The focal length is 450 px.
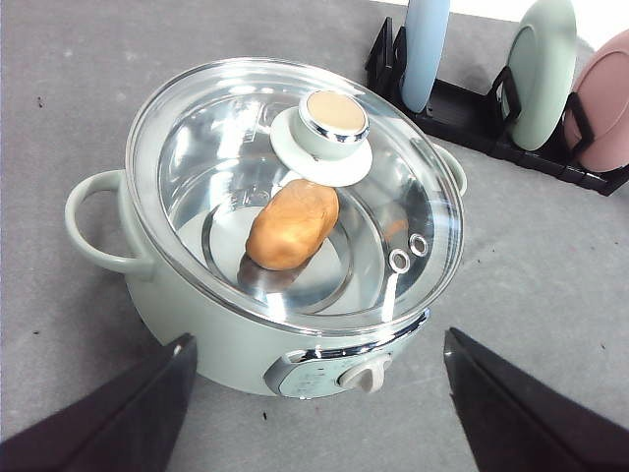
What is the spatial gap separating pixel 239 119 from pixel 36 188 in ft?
0.65

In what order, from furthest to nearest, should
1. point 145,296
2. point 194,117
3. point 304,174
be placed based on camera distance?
point 194,117 > point 145,296 > point 304,174

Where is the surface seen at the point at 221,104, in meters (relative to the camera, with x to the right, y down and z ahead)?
(-0.084, -0.103, 0.354)

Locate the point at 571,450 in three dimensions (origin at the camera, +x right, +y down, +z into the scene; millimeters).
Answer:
(39, 35, 72)

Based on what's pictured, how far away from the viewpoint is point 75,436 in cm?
7.6

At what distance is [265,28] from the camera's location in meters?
0.66

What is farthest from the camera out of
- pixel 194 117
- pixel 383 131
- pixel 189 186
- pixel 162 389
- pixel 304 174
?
pixel 383 131

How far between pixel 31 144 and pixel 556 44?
0.56 metres

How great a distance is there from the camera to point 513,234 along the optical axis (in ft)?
1.87

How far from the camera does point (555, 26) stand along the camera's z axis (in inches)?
20.13

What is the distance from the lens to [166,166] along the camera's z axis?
319 mm

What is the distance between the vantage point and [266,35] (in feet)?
2.13

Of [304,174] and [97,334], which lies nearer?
[304,174]

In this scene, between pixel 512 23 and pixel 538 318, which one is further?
pixel 512 23

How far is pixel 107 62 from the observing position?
52.0 centimetres

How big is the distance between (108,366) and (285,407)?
13.9cm

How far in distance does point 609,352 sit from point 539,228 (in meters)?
0.17

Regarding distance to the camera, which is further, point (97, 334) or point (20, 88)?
point (20, 88)

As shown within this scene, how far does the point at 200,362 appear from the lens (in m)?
0.30

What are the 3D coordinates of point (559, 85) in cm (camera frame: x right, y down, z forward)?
(27.6, -17.8, 53.2)

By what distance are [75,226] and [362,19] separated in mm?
657

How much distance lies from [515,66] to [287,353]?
0.55 meters

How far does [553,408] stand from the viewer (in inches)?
3.31
